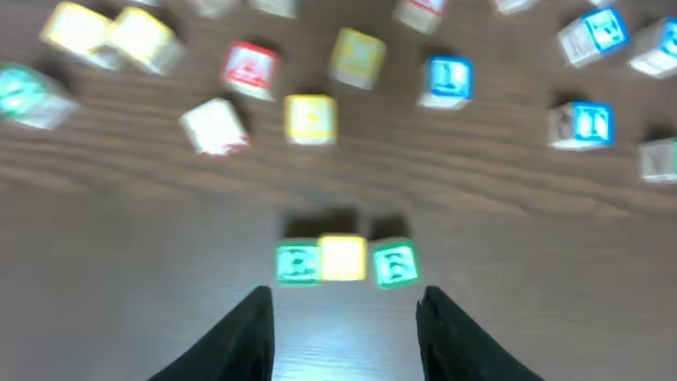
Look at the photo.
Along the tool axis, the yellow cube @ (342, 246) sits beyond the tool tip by 0.139 m.
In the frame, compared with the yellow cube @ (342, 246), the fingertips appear lower.
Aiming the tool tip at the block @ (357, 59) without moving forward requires 0.010 m to the right and 0.031 m up.
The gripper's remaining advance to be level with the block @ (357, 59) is 0.208 m.
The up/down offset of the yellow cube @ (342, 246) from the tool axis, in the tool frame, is 0.085 m down.
